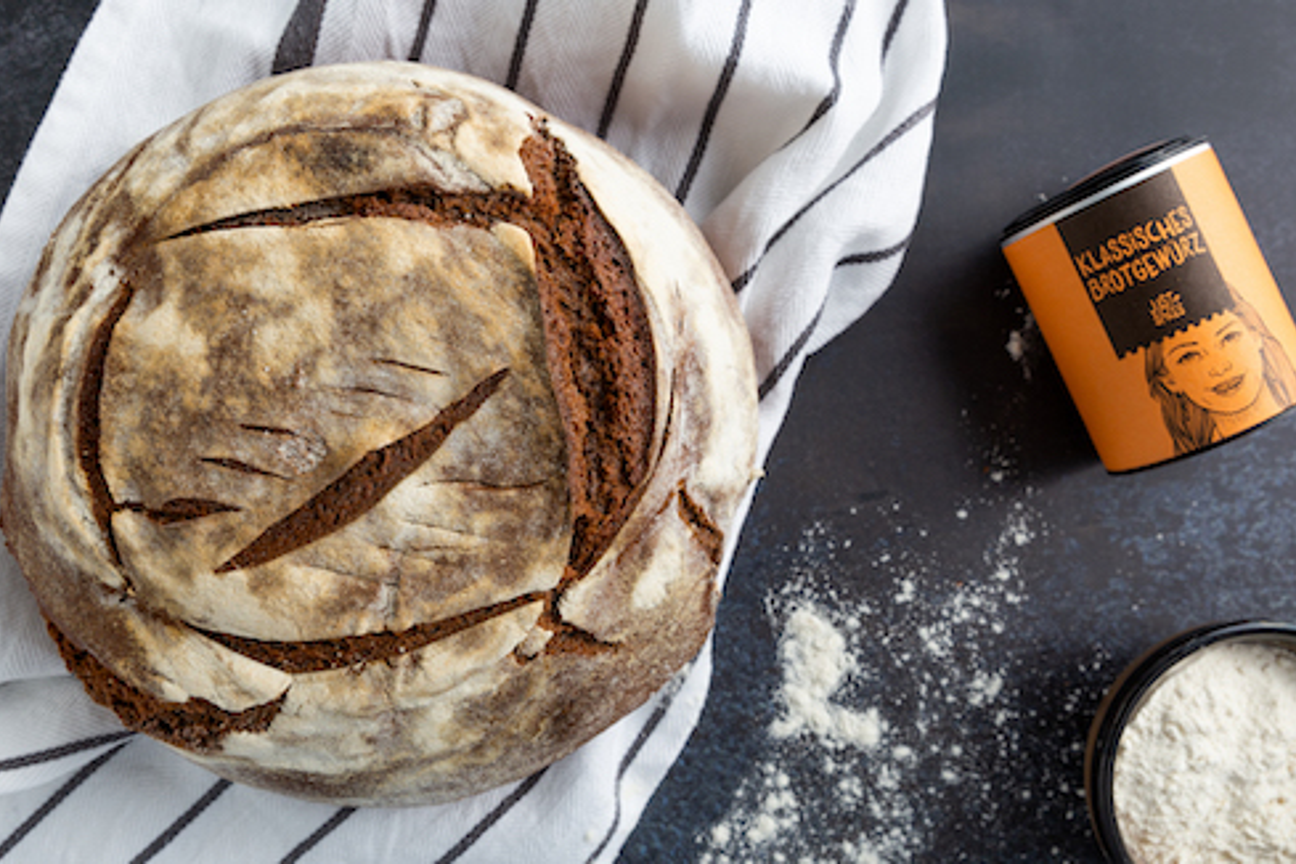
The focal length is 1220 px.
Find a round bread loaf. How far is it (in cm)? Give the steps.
Pixel: (377, 435)
Edges: (6, 467), (754, 404)
Apparent size = √((754 − 6)² + (467 − 404)²) = 751 px
Physical size ≈ 18.4 cm
Distance = focal length × physical size ÷ apparent size = 1220 × 18.4 ÷ 751 = 29.9 cm
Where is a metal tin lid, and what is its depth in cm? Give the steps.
Pixel: (1103, 181)
Edges: (1003, 234), (1204, 139)
Apparent size = √((1204 − 1003)² + (234 − 139)²) = 222 px
Physical size ≈ 6.9 cm
Distance = focal length × physical size ÷ apparent size = 1220 × 6.9 ÷ 222 = 37.9 cm
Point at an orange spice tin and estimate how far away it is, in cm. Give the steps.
Pixel: (1159, 306)
Edges: (1095, 173), (1225, 438)
Apparent size = √((1225 − 1095)² + (438 − 173)²) = 295 px
Physical size ≈ 9.3 cm
Distance = focal length × physical size ÷ apparent size = 1220 × 9.3 ÷ 295 = 38.5 cm
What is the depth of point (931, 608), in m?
0.441
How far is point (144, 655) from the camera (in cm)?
30.6
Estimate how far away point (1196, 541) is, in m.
0.443
